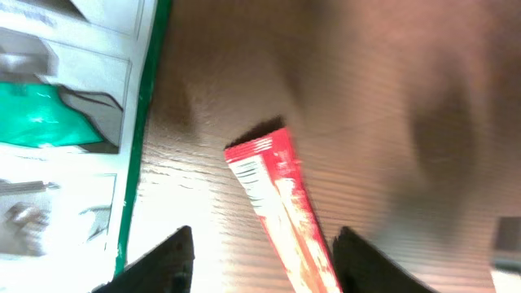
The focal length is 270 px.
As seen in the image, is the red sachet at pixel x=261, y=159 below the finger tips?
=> no
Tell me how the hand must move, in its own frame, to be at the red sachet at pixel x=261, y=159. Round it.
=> right 0.00 metres, up 0.01 metres, forward 0.05 metres
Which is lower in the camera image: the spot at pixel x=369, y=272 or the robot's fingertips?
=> the spot at pixel x=369, y=272
